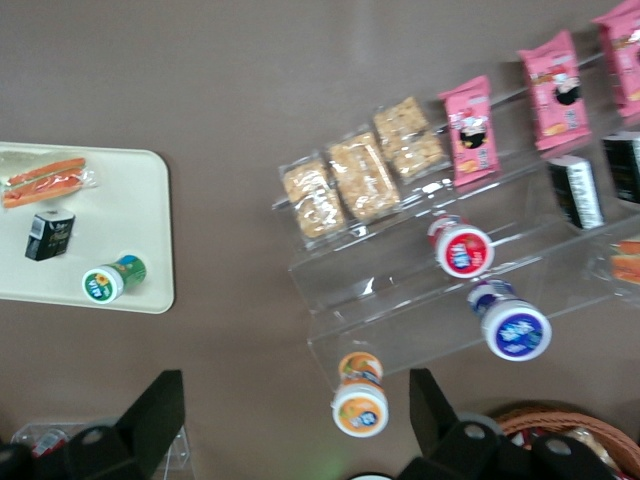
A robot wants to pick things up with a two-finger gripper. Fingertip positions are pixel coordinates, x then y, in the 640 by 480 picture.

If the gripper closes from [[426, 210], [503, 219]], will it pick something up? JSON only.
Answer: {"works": false, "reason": "slips"}

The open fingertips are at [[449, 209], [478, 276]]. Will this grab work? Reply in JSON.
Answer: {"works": true}

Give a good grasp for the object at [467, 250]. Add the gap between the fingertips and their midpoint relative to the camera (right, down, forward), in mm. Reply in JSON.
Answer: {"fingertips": [[431, 268], [486, 222]], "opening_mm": 77, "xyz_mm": [150, 6, 430]}

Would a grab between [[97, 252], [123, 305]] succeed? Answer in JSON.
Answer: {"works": true}

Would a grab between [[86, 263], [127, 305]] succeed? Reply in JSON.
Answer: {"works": true}

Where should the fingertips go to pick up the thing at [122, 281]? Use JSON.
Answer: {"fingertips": [[99, 258], [126, 299]]}

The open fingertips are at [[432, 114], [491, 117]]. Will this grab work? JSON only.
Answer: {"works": true}

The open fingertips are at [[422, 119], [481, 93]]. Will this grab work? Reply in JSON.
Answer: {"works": false, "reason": "off_balance"}

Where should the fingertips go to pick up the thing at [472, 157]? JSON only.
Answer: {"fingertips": [[437, 151], [494, 128]]}

